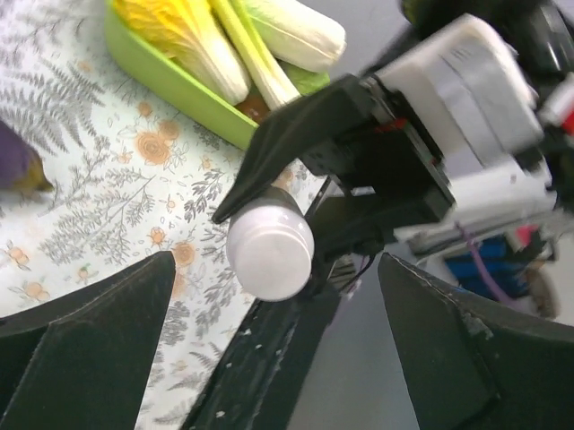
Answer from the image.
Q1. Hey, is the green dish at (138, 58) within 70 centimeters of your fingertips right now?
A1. Yes

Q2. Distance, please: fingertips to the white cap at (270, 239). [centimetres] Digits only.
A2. 2.7

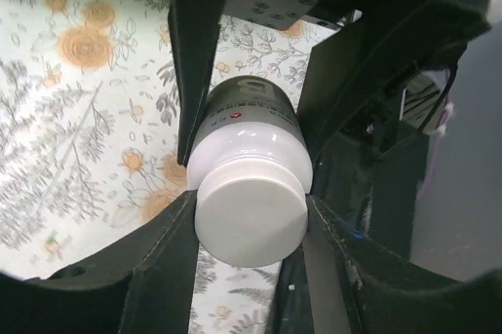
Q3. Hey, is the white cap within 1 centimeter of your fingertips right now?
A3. No

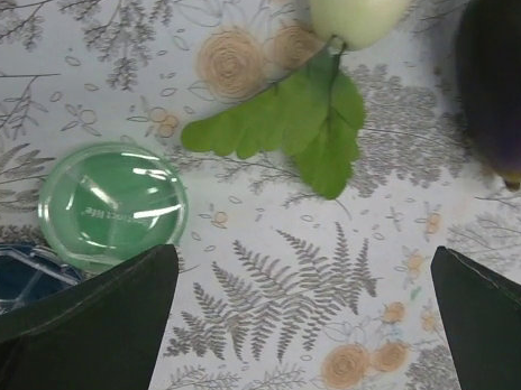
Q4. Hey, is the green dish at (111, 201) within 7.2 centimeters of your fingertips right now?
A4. No

